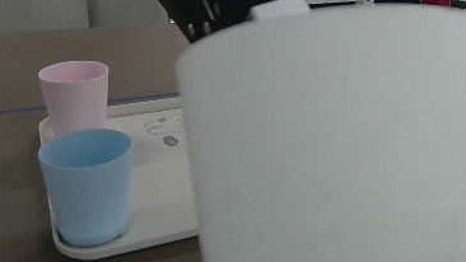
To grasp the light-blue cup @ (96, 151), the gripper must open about 0.065 metres.
